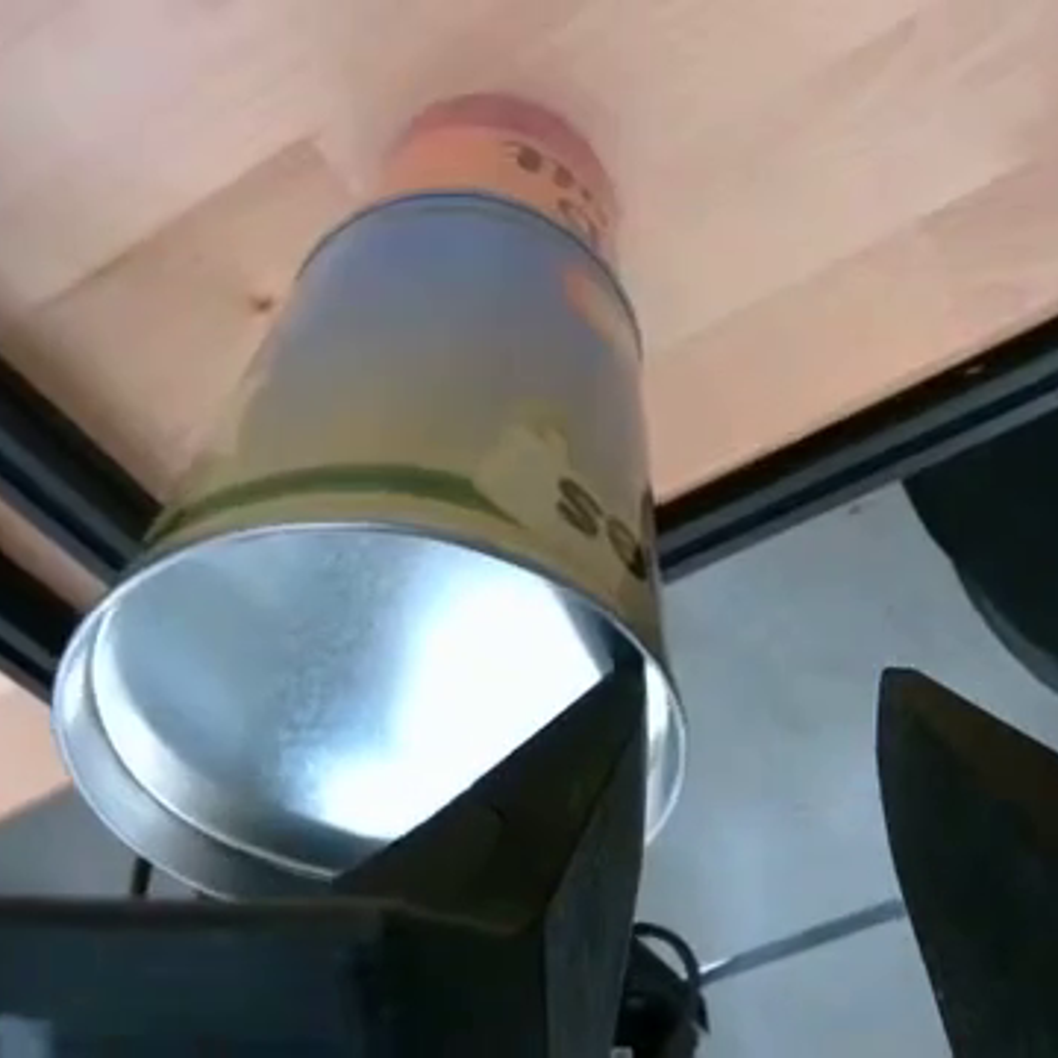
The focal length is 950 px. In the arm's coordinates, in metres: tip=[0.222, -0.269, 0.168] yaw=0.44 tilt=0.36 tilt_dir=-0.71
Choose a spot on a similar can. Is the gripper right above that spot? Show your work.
Similar can: pixel (398, 524)
Spot straight below the gripper: (610, 211)
Offset right in the picture ≈ -0.038 m
Offset up in the picture ≈ 0.020 m, ignoring height (the point only appears below the landing spot because of the viewpoint)
Picture right, in the arm's axes = (cos(yaw), sin(yaw)) = (cos(0.44), sin(0.44)) = (0.905, 0.426)
Picture up, in the arm's axes = (-sin(yaw), cos(yaw)) = (-0.426, 0.905)
Move = offset right * picture right + offset up * picture up = -0.038 * (0.905, 0.426) + 0.020 * (-0.426, 0.905) = (-0.043, 0.002) m
Goal = tip + move = (0.222, -0.269) + (-0.043, 0.002) = (0.179, -0.267) m
Length of the move = sqrt((-0.043)^2 + 0.002^2) = 0.043 m
Lined up (within 0.02 m)? 0.043 >= 0.02, so no
